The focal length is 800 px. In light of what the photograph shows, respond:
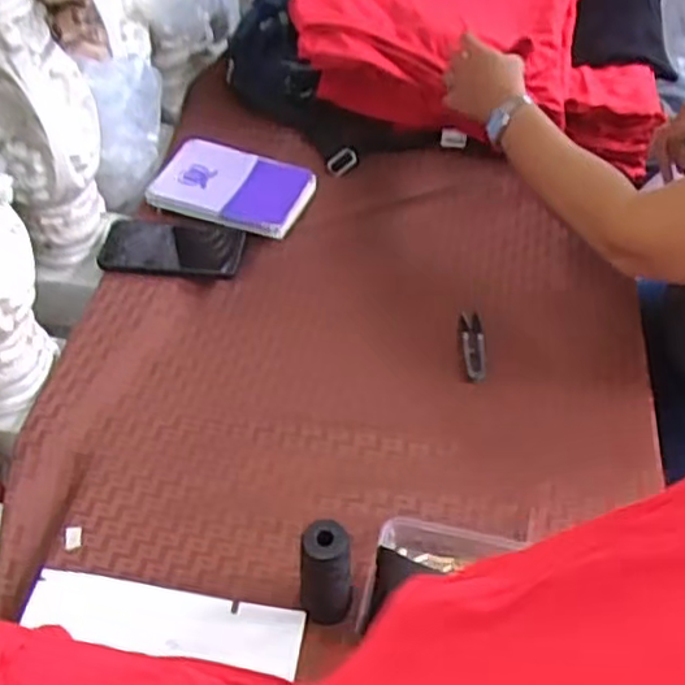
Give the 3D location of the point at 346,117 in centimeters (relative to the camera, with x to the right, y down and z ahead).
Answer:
(0.5, -30.5, 108.6)

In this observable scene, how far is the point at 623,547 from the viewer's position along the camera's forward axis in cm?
35.2

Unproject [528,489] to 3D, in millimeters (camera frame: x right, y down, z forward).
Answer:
(172, 136, 749)

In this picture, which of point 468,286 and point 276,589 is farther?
point 468,286

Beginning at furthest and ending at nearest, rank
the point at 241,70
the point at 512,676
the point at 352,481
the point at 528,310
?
the point at 241,70
the point at 528,310
the point at 352,481
the point at 512,676

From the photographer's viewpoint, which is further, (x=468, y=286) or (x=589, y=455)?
(x=468, y=286)

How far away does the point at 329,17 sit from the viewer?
3.285 feet

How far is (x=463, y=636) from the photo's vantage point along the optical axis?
375mm

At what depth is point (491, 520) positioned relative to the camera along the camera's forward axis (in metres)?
0.737

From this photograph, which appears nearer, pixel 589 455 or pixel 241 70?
pixel 589 455

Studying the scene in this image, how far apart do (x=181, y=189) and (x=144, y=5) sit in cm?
25.1

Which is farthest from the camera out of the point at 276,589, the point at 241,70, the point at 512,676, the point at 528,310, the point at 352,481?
the point at 241,70

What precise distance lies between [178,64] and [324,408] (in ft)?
2.150

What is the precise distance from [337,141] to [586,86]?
34.1 centimetres

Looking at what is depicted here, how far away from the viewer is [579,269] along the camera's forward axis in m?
0.948

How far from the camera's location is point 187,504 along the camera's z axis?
2.441 ft

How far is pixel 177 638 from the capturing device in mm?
660

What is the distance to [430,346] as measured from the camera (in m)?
0.873

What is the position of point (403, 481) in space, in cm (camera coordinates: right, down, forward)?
(5.7, 13.1, 76.0)

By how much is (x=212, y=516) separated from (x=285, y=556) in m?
0.077

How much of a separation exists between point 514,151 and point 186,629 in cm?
56.3

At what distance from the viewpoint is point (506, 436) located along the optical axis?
784mm

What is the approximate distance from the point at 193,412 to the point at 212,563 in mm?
169
